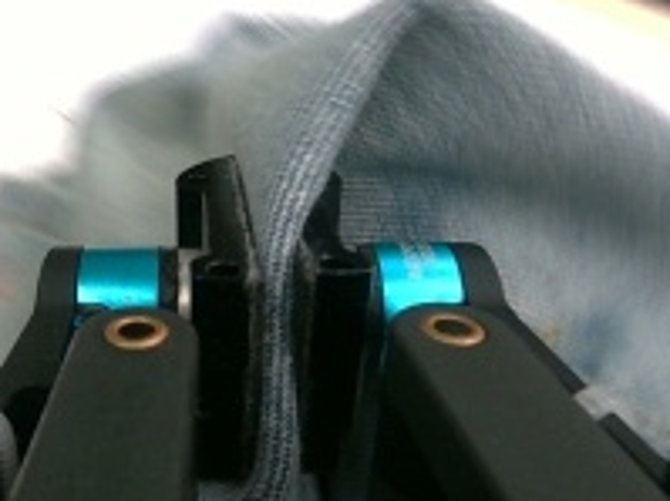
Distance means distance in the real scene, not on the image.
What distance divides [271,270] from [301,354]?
0.012 metres

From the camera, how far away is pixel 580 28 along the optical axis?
16.13 inches

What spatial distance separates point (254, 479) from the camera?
9.1 centimetres

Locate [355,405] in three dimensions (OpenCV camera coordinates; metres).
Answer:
(0.002, 0.020, 0.096)

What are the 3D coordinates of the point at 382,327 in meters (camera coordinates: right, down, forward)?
(0.005, 0.010, 0.093)

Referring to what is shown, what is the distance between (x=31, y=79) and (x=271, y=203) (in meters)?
0.266

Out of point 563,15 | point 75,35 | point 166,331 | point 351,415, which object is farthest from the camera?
point 563,15

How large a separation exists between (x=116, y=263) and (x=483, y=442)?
2.01 inches

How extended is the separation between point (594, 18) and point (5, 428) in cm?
41.5

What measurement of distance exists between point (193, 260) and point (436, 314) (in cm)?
3.0

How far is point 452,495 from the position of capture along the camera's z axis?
6.6cm

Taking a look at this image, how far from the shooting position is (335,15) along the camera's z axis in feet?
1.281

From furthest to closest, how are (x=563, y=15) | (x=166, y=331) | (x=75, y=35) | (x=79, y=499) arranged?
(x=563, y=15) > (x=75, y=35) > (x=166, y=331) > (x=79, y=499)

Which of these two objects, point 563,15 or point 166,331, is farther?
point 563,15

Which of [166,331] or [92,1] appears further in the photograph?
[92,1]

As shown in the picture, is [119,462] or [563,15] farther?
[563,15]

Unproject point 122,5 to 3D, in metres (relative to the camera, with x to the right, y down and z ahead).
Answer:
(-0.111, -0.130, 0.373)

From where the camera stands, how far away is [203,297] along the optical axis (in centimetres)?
8.7

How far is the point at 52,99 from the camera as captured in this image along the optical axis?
1.037 feet

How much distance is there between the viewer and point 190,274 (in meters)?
0.089

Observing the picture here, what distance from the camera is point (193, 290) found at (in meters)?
0.088

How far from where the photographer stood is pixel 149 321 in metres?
0.076
